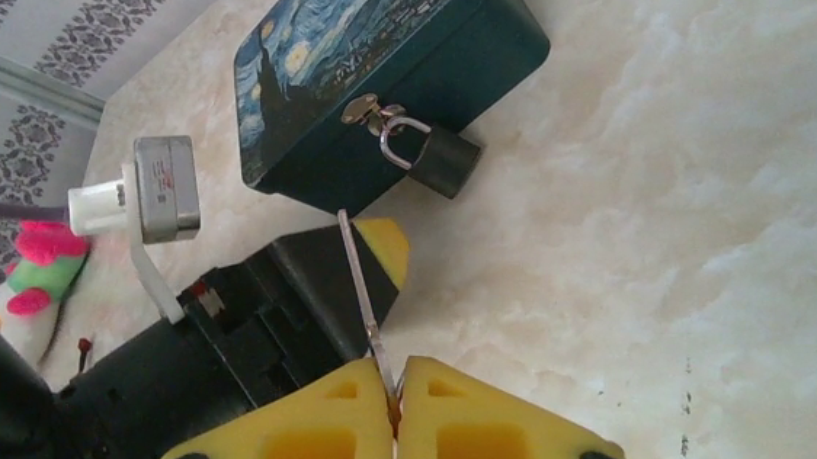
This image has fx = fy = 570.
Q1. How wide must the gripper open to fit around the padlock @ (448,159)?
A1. I'd estimate 0.030 m.

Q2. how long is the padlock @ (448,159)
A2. 0.051 m end to end.

